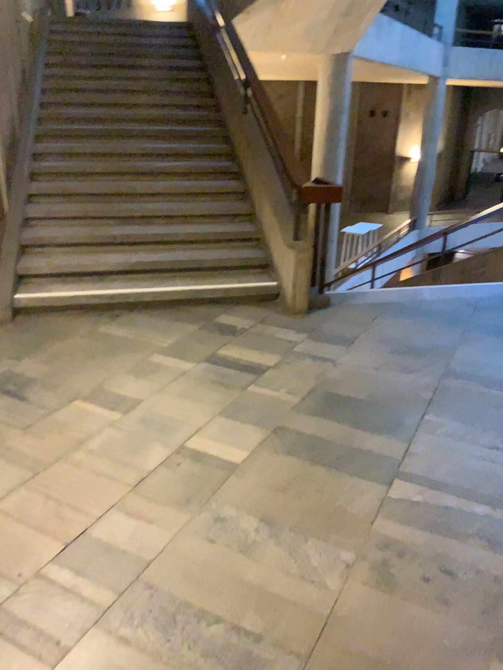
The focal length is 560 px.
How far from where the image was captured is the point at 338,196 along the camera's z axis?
4000 millimetres

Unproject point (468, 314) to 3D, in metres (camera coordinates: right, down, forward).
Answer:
(1.62, -0.10, 4.14)

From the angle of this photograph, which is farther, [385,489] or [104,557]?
[385,489]

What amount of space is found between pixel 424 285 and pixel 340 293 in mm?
781

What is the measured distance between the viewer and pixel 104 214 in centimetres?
475

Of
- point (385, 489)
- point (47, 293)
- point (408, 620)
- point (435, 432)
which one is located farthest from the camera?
point (47, 293)

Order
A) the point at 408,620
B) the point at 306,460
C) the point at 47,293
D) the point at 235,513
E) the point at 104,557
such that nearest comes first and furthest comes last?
the point at 408,620
the point at 104,557
the point at 235,513
the point at 306,460
the point at 47,293

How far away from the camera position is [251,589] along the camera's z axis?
178 centimetres

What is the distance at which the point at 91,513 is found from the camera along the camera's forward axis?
82.5 inches

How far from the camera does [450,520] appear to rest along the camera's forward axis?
2094 mm

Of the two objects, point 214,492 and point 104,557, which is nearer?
point 104,557

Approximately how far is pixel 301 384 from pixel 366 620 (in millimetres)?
1557

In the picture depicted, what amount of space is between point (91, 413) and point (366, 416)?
1.38m

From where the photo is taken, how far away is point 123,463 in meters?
2.39

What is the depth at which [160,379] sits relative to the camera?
123 inches

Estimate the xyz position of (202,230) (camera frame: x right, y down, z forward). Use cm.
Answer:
(-42, -84, 480)

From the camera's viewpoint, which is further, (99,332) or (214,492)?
(99,332)

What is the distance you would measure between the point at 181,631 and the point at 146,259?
3206 millimetres

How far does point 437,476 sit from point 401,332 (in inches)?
64.7

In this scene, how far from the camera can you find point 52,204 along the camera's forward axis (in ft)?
15.5

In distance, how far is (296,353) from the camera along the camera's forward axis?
3.52 meters

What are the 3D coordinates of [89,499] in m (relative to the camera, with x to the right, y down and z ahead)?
(-0.63, 0.67, 2.16)

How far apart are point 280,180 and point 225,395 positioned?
2.00 m
